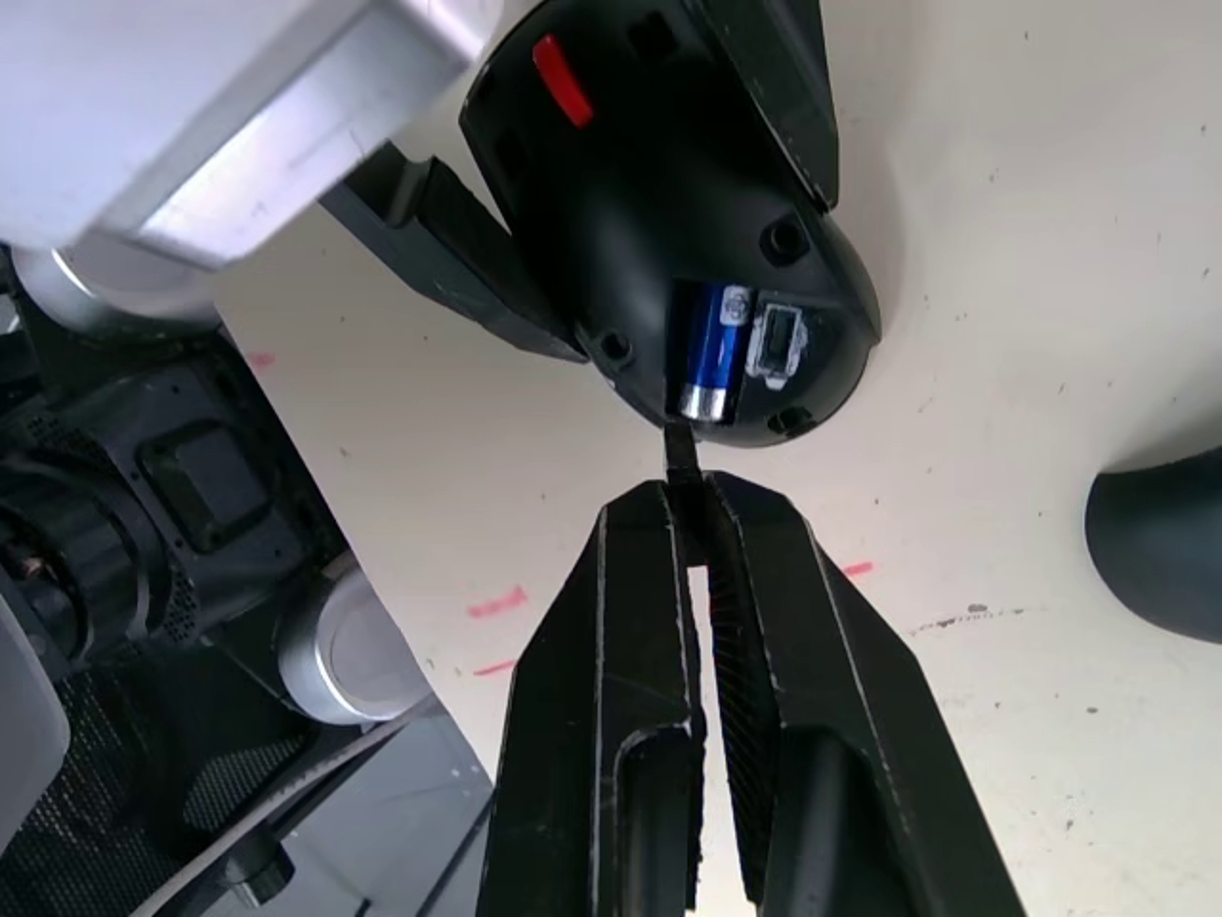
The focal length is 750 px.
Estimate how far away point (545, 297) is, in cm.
14.7
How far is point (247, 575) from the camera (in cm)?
37.0
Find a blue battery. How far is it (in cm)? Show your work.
Location: (722, 310)
Opposite edges: (689, 347), (740, 357)
Size in pixels = √((740 - 689)² + (357 - 347)²) = 52 px
Actual size ≈ 1.0 cm
Depth = focal length × actual size / size in pixels = 750 × 1.0 / 52 = 14.4 cm
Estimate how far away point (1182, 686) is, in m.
0.180
